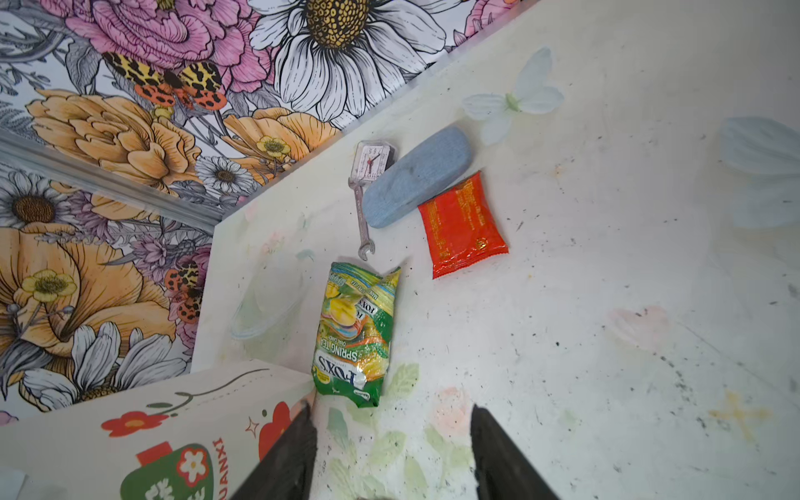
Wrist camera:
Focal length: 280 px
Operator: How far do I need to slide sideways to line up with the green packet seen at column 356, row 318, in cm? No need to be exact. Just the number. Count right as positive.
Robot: -4
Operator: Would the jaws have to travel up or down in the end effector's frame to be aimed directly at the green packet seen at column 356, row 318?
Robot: down
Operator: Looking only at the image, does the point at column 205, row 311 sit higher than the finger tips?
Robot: yes
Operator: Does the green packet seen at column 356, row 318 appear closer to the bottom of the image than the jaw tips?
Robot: no
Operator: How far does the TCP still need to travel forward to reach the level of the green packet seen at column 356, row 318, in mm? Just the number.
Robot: 212
